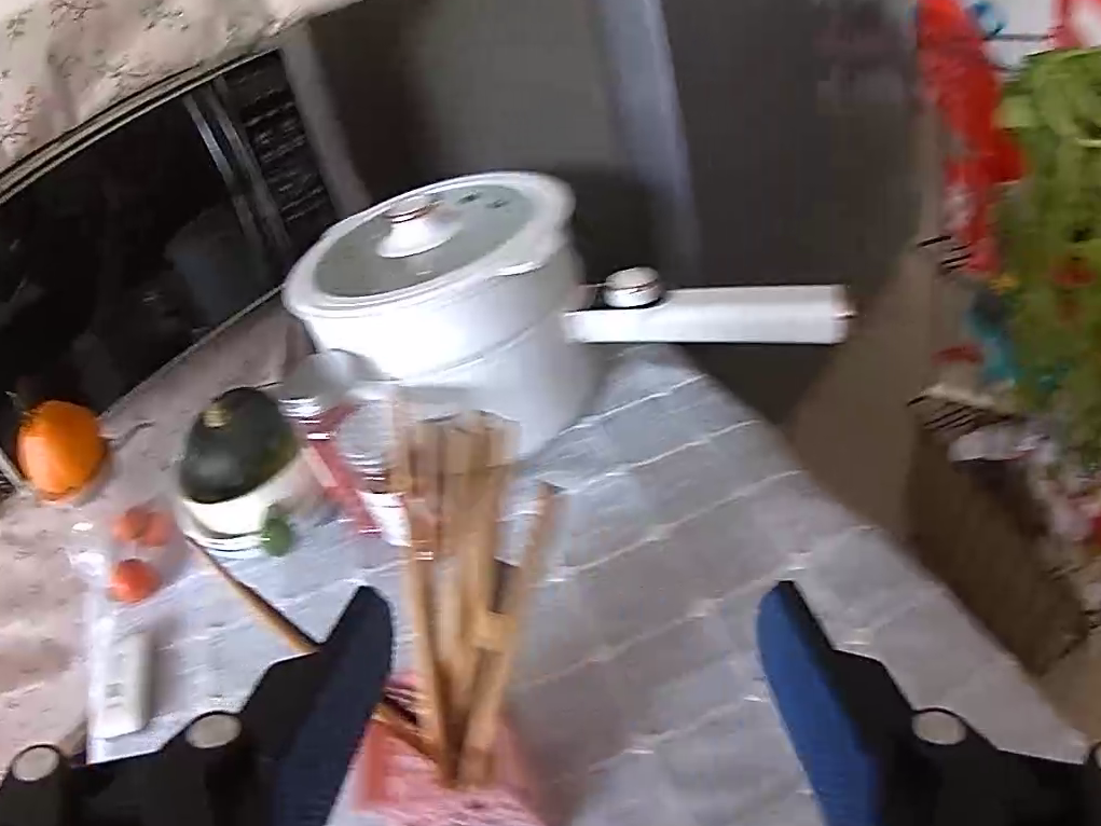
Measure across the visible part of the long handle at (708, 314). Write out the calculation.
Real span: about 21.7 cm
Opposite edges: (565, 314), (853, 314)
Span in pixels = 853 - 565 = 288 px
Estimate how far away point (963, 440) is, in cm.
55.6
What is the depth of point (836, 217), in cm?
87.4
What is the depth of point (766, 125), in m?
0.659
